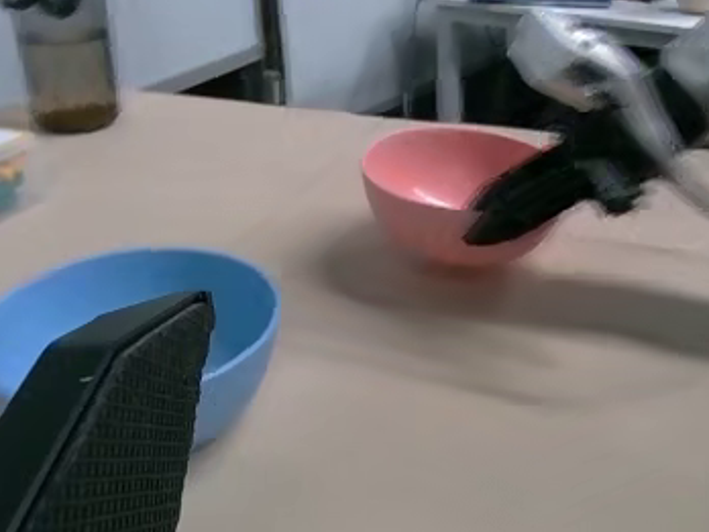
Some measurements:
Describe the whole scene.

A beige table holds a blue bowl at the left and a pink bowl farther back, where a black gripper-like tool touches the rim. A textured black gripper finger is in the left foreground, and a clear container with brownish contents stands at the back left. Behind the table are pale panels and a white table or desk.

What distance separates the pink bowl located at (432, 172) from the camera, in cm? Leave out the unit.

57.7

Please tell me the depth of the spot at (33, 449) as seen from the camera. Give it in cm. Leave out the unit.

6.6

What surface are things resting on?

They are on a plain beige tabletop.

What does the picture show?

A blue bowl and a pink bowl sit on a table, with a black gripper finger in front and a black and silver robotic-looking arm reaching to the pink bowl.

